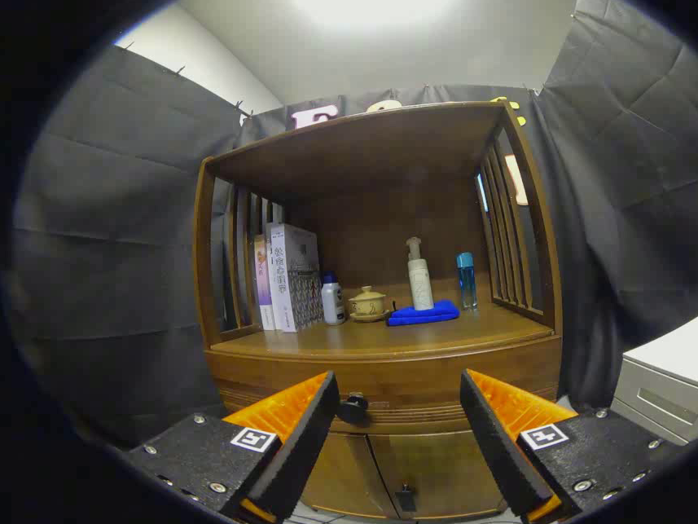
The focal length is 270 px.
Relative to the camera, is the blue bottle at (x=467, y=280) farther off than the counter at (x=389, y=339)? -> yep
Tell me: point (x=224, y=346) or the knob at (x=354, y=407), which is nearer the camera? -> The knob at (x=354, y=407) is closest.
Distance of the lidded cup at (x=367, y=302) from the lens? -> 558 millimetres.
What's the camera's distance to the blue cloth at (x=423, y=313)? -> Close to 485 millimetres.
